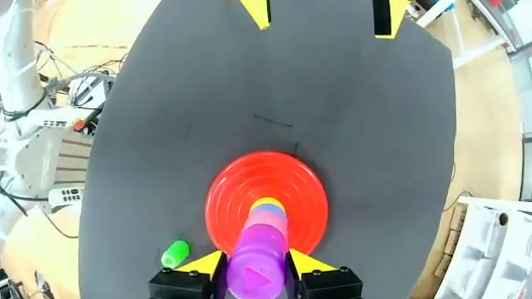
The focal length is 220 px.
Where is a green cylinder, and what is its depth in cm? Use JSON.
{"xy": [177, 253], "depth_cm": 26.6}
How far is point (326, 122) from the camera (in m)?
0.303
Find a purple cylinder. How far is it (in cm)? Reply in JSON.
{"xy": [256, 266], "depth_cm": 10.2}
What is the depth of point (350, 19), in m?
0.297
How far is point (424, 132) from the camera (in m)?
0.301
